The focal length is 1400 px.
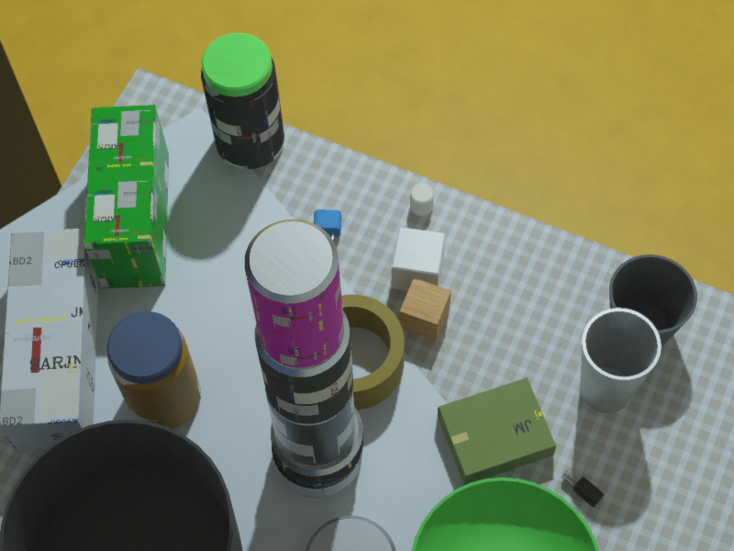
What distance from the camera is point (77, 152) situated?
231.9 cm

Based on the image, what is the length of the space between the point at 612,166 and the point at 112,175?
3.686ft

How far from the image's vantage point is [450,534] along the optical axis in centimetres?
129.0

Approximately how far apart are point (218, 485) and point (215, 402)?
0.135 meters

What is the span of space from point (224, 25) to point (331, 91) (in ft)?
0.772

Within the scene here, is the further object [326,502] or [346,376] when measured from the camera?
[326,502]

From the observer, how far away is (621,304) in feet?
4.578

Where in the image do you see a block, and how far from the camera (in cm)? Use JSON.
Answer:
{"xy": [417, 257], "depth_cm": 138.3}

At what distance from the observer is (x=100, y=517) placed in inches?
51.73

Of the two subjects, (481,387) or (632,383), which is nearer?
(632,383)

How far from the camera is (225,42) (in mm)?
1379

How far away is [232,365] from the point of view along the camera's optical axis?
1386 millimetres

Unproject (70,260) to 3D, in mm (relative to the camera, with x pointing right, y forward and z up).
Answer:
(-290, 1364, 15)

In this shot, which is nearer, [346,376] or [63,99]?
[346,376]

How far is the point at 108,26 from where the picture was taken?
243.6 cm

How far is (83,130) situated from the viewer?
2.339 metres

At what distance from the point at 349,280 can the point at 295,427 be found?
281mm

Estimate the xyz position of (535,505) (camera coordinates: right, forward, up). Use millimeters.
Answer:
(156, 1292, -213)

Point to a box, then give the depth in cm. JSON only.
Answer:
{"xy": [495, 431], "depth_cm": 132.0}
